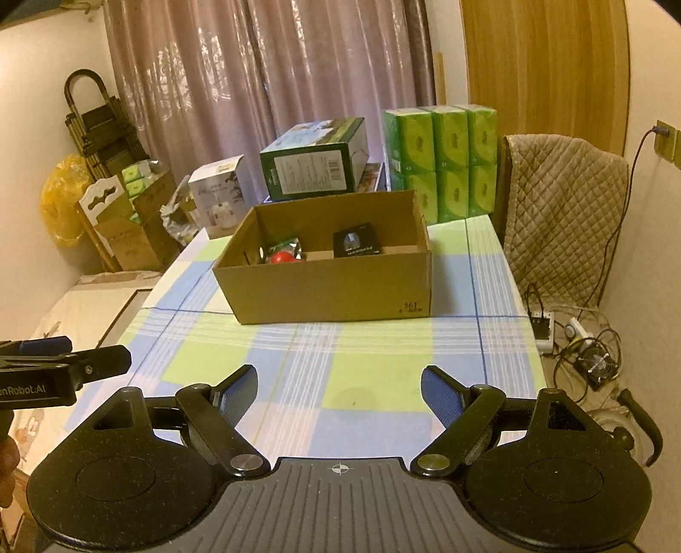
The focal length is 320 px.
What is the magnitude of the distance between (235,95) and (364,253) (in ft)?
4.875

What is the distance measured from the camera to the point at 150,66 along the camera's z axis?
1280 millimetres

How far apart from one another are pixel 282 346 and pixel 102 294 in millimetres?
1297

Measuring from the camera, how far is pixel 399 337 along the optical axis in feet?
1.592

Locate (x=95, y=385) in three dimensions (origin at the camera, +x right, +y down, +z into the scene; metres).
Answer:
(-0.487, 0.180, 0.474)

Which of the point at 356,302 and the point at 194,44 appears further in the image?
the point at 194,44

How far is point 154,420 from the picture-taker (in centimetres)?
7.7

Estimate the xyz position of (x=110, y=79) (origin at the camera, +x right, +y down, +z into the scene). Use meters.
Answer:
(-1.528, -1.429, 1.315)

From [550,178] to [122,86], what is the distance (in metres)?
2.383

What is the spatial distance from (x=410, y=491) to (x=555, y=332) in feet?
3.155

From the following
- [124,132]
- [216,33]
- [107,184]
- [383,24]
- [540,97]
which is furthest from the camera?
[124,132]

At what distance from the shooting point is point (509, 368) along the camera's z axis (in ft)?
1.316

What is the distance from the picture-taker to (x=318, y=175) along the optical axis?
25.77 inches

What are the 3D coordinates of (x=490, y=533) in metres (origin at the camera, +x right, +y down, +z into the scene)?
(0.024, 0.038, 0.036)

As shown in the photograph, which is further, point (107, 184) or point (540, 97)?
point (107, 184)

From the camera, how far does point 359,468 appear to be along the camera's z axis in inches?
2.19

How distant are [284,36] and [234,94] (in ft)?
1.403

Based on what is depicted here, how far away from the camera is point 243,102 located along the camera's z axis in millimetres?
1451

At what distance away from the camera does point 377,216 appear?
2.029ft

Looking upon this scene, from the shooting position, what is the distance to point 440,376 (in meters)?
0.111

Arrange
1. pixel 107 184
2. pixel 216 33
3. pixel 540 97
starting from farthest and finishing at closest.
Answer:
1. pixel 107 184
2. pixel 216 33
3. pixel 540 97

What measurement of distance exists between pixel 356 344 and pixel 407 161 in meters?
0.390

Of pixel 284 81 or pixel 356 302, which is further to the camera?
pixel 284 81
